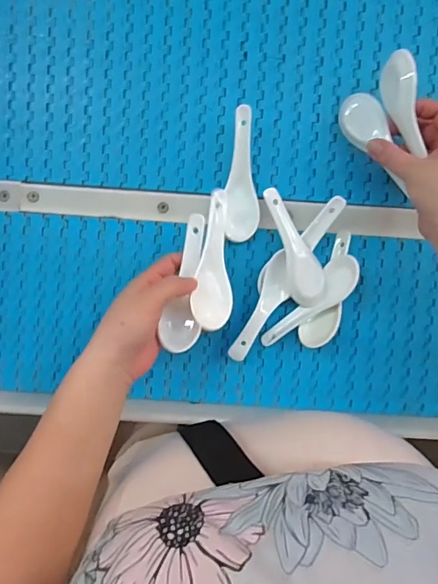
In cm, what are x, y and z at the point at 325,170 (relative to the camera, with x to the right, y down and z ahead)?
(11.0, -12.7, 44.6)

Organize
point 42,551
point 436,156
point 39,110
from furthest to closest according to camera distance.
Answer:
point 39,110 > point 436,156 > point 42,551

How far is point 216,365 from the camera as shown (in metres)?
0.471

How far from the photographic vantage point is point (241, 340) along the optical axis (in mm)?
443

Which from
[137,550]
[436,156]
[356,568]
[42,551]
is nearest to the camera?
[356,568]

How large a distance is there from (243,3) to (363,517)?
45.1 cm

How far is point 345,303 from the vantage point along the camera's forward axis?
464 millimetres

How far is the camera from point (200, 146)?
0.442m

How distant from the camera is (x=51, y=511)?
13.06 inches

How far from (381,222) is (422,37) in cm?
19.0

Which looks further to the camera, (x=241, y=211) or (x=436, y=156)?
(x=241, y=211)

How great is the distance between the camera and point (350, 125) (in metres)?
0.407

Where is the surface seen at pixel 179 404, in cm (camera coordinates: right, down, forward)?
(-4.1, 11.7, 47.1)

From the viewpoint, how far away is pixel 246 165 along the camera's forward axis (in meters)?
0.425

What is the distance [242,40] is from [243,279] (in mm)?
244

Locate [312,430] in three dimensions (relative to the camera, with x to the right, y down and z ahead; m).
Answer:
(0.078, 0.114, 0.372)

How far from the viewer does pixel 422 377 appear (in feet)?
1.559

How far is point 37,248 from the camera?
456mm

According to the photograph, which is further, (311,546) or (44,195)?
(44,195)

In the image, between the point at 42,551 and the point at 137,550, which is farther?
the point at 42,551

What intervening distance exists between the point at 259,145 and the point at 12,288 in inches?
11.74

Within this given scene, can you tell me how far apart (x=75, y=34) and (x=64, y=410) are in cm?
36.2

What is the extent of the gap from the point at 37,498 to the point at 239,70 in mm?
420
